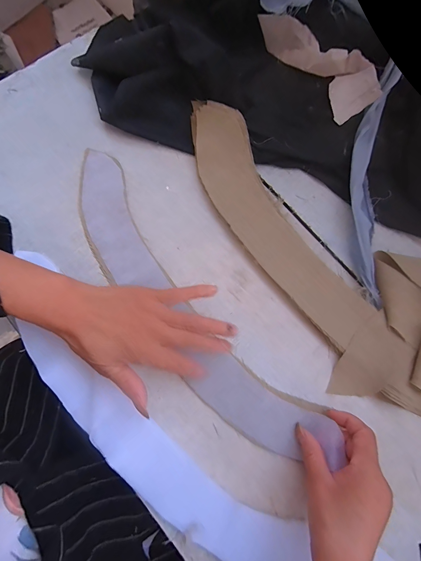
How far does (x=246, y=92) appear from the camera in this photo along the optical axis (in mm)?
375

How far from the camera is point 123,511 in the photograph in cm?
34.9

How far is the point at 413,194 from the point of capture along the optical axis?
14.36 inches

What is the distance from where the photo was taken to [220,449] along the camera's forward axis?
0.997 feet

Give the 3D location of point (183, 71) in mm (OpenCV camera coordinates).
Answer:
(-32, -250, 345)

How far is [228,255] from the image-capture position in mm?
349

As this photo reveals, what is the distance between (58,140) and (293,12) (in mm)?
329

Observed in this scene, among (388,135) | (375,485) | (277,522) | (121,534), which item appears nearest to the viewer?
(375,485)

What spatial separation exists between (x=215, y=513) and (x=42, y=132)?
0.483m

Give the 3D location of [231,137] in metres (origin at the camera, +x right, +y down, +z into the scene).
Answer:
(0.025, -0.175, 0.352)

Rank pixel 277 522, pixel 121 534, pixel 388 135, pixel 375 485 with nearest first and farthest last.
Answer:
pixel 375 485, pixel 277 522, pixel 121 534, pixel 388 135

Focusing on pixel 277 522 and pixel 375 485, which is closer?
pixel 375 485

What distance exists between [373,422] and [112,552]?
33.1 cm

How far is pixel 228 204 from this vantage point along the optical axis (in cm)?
35.3

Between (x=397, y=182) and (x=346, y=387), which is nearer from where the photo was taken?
(x=346, y=387)

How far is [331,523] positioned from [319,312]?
0.188 metres

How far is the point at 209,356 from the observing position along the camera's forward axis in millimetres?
292

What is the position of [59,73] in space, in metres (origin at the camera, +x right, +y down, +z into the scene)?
(-0.207, -0.283, 0.394)

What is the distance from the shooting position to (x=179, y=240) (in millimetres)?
352

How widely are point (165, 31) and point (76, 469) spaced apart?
51.3cm

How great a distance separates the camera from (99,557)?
0.318 m

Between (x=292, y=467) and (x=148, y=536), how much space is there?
0.211m

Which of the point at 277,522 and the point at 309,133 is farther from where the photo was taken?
the point at 309,133
